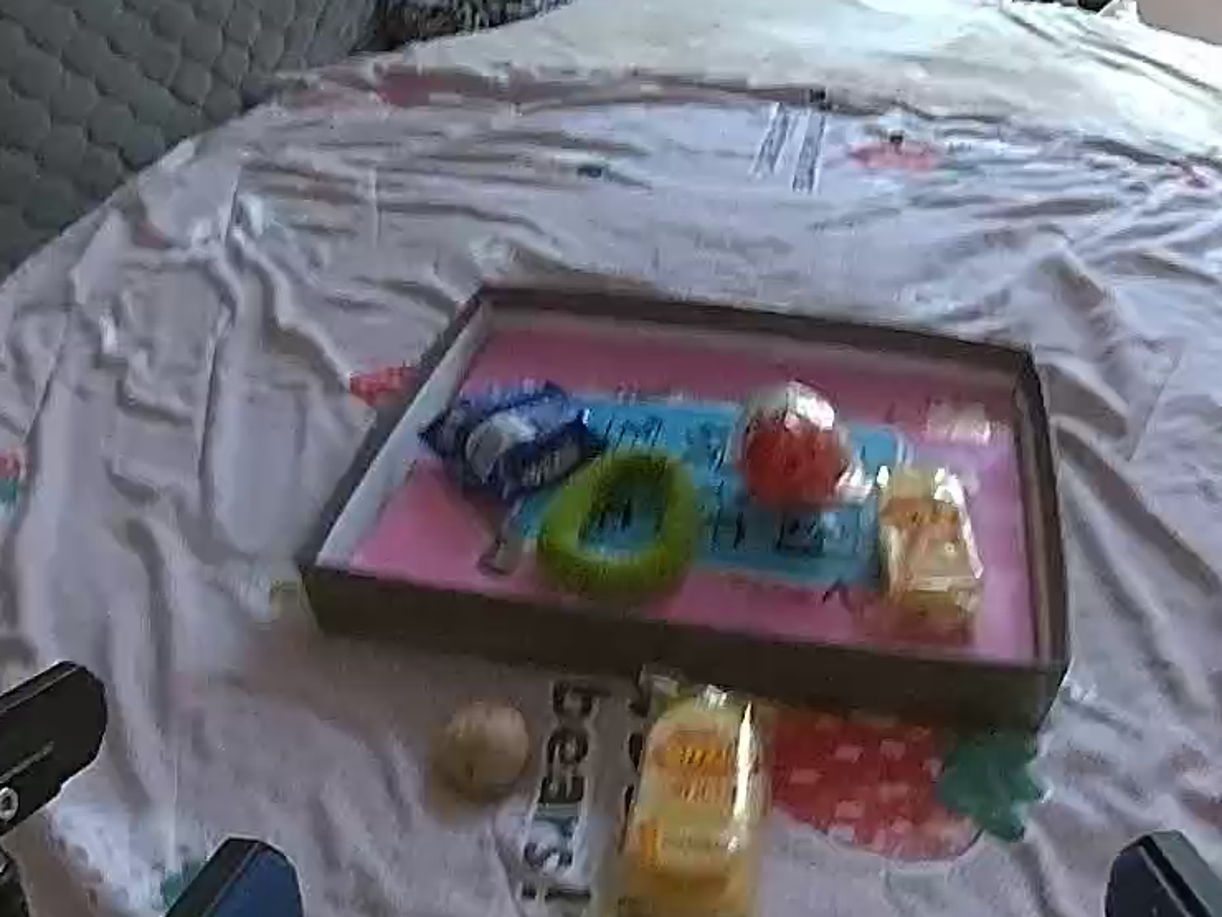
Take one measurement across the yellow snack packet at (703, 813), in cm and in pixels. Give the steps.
True size ≈ 4.0 cm
Opposite edges: (632, 806), (761, 820)
Size in pixels = √((761 − 632)² + (820 − 806)²) = 130 px
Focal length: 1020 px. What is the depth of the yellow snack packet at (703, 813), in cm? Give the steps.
Distance = focal length × true size ÷ size in pixels = 1020 × 4.0 ÷ 130 = 31.4 cm
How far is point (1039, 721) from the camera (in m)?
0.37
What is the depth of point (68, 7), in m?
0.68
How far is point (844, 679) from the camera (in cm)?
36.8
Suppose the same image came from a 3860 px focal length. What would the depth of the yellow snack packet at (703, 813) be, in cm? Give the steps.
Distance = focal length × true size ÷ size in pixels = 3860 × 4.0 ÷ 130 = 118.8 cm
